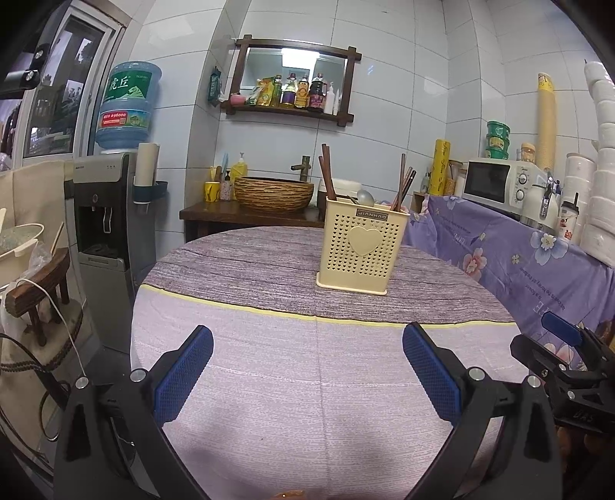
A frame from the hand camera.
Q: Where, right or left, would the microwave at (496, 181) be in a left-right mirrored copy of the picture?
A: Left
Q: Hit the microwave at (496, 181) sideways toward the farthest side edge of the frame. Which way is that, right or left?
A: Left
